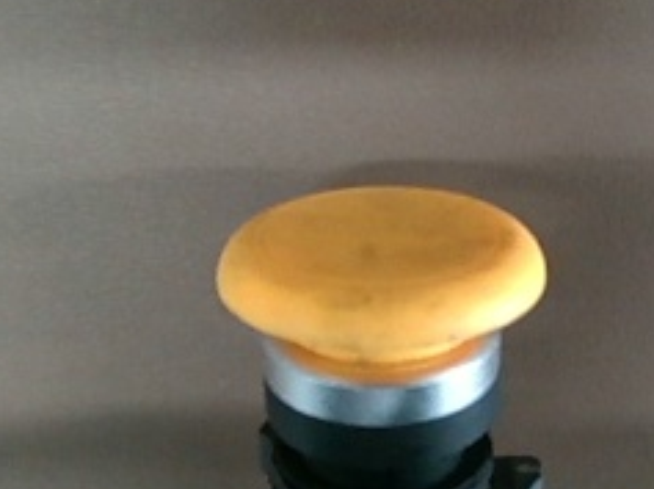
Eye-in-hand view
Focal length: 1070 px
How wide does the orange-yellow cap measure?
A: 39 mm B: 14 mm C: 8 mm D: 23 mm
A
